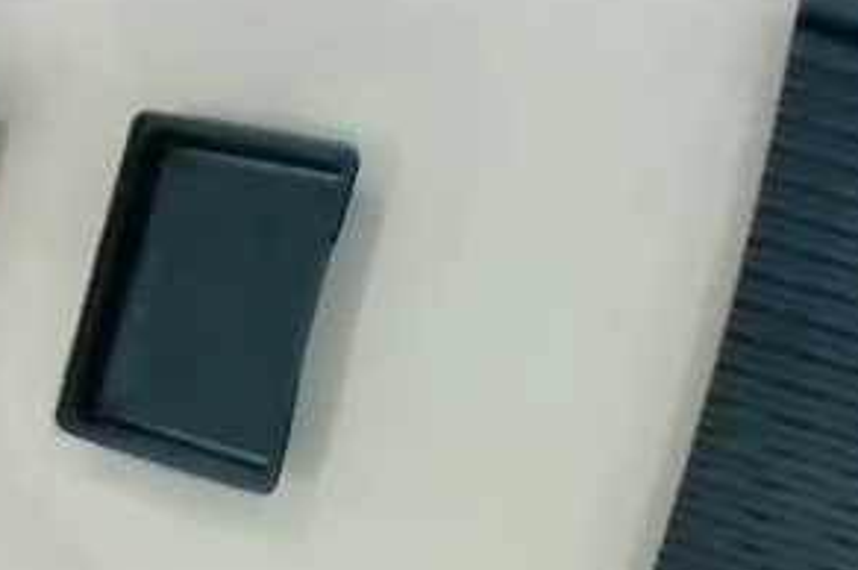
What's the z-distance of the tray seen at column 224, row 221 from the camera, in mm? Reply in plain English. The tray seen at column 224, row 221 has a depth from the camera of 587 mm.
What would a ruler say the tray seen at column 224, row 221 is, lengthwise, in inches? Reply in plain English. Measured end to end, the tray seen at column 224, row 221 is approximately 7.4 in.
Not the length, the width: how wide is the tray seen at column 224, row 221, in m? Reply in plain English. To fit around the tray seen at column 224, row 221, the fingers should spread 0.125 m.
